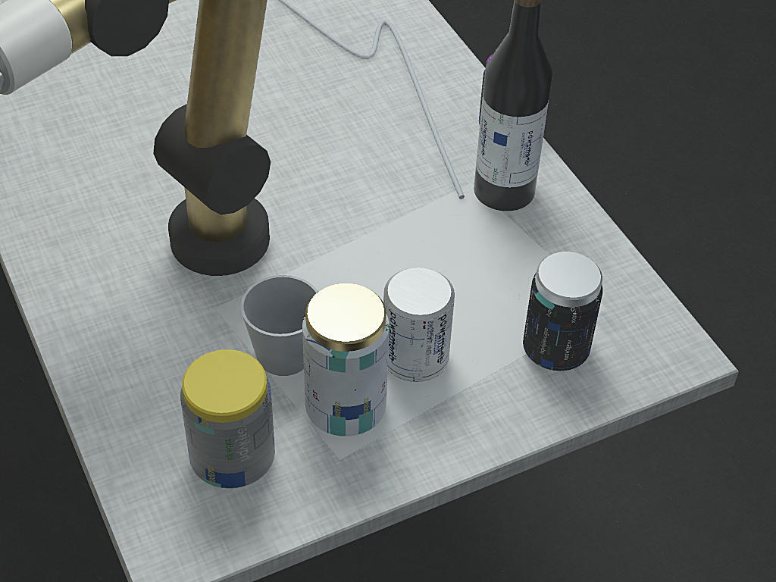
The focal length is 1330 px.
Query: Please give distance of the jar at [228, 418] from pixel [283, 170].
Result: ~0.49m.
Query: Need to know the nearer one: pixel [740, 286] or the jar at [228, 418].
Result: The jar at [228, 418].
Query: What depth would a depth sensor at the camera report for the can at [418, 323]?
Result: ~1.37m.
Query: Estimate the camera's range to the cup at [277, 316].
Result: ~1.47m.
